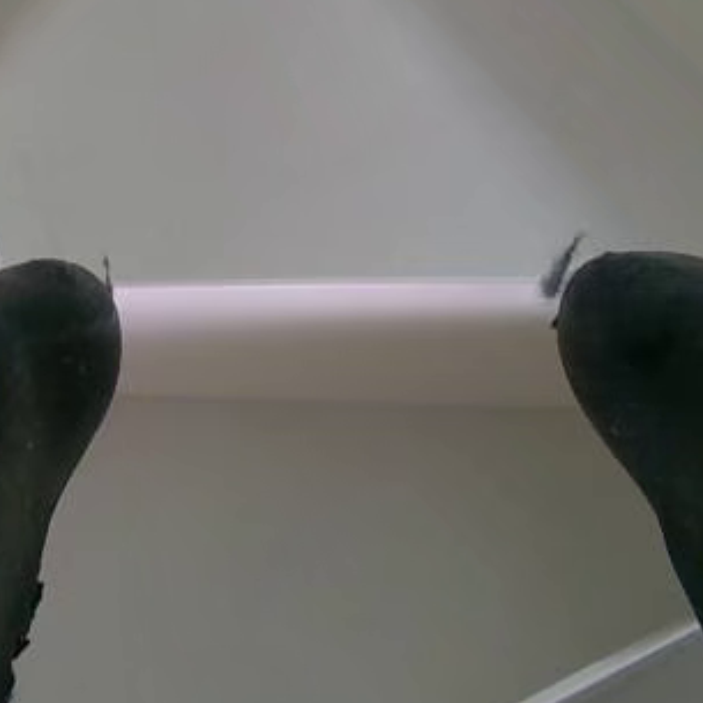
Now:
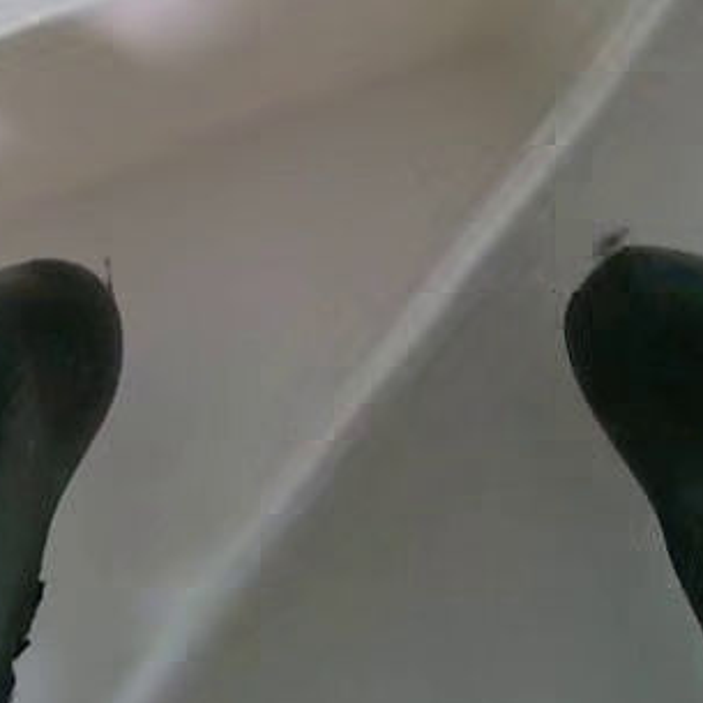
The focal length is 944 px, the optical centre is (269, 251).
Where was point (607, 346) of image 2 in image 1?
on the gripper
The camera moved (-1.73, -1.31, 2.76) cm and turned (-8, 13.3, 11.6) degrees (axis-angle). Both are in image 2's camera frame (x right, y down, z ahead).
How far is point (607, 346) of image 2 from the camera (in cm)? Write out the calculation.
In image 1: it moves with the camera, so can't triangulate
Depth ~ 9.4 cm
